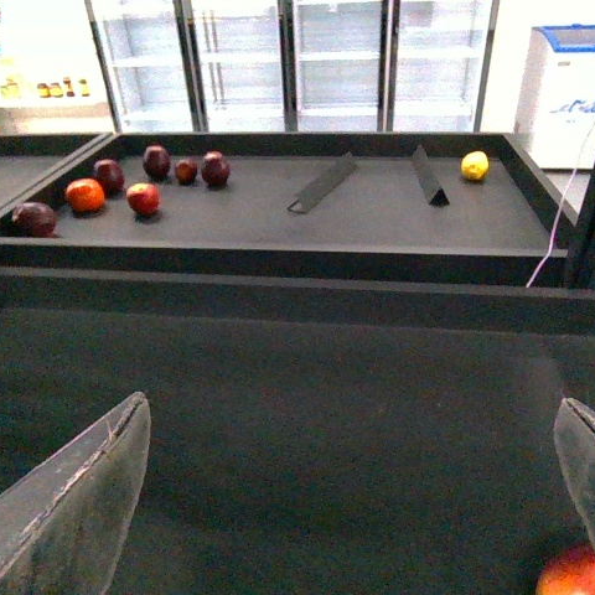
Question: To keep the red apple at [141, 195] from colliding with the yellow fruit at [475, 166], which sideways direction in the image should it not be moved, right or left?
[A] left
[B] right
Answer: B

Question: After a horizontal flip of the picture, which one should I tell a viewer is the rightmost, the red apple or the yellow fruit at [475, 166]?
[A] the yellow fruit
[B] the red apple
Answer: B

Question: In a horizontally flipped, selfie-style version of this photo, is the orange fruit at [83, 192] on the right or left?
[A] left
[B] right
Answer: B

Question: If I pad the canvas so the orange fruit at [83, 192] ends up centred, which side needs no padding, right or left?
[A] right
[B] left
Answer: A

